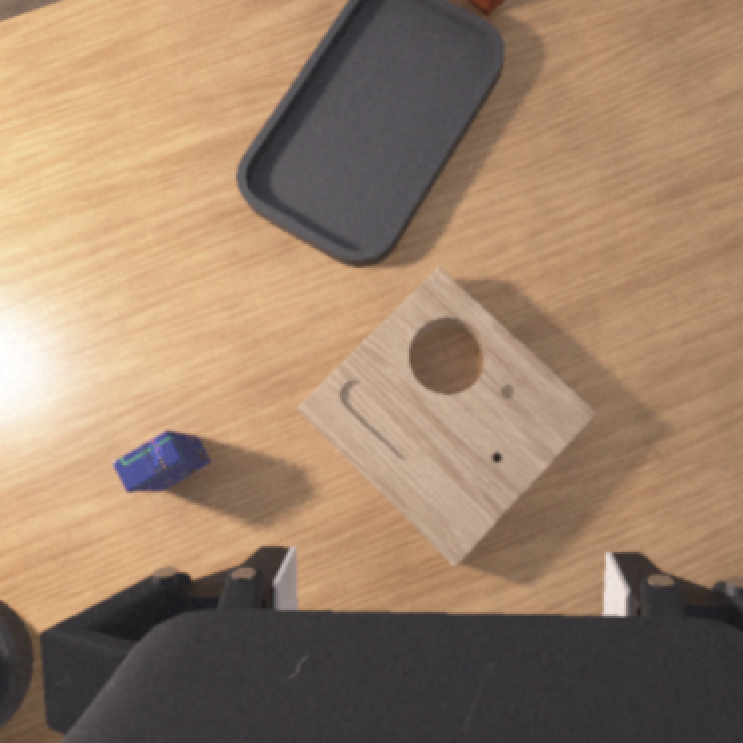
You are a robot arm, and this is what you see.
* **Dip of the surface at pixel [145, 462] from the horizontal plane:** 0°
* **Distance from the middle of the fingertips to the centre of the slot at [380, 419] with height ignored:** 2.8 in
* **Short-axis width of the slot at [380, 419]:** 0.7 in
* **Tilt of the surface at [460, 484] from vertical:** 90°
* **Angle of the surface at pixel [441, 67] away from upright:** 90°
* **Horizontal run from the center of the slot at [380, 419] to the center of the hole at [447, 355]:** 2.3 in
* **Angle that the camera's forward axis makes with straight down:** 10°
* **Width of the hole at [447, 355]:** 1.9 in
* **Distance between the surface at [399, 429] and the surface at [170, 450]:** 5.3 in
